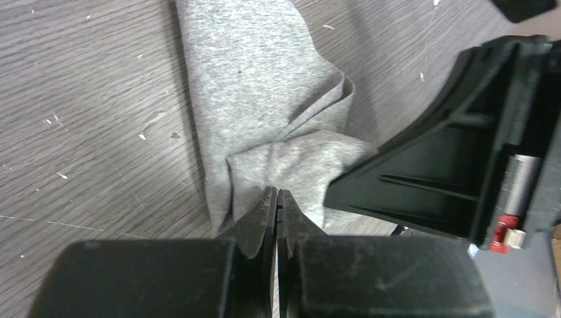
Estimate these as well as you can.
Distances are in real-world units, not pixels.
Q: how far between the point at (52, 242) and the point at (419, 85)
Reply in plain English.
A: A straight line from the point at (52, 242) to the point at (419, 85) would be 29.1 cm long.
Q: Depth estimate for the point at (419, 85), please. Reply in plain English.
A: The camera depth at the point at (419, 85) is 26.9 cm.
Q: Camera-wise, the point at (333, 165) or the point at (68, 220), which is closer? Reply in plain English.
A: Depth-wise, of the point at (333, 165) and the point at (68, 220), the nearer is the point at (68, 220).
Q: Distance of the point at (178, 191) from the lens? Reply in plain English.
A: From where the picture was taken, the point at (178, 191) is about 14.3 cm away.
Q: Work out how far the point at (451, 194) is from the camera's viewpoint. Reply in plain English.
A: The distance between the lens and the point at (451, 194) is 14.5 cm.
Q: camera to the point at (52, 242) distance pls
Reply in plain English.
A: Seen from the camera, the point at (52, 242) lies at a depth of 11.4 cm.
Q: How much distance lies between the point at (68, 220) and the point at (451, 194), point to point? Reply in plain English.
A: As the crow flies, the point at (68, 220) to the point at (451, 194) is 17.8 cm.
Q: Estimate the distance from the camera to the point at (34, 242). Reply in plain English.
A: From the viewpoint of this photo, the point at (34, 242) is 11.1 cm away.
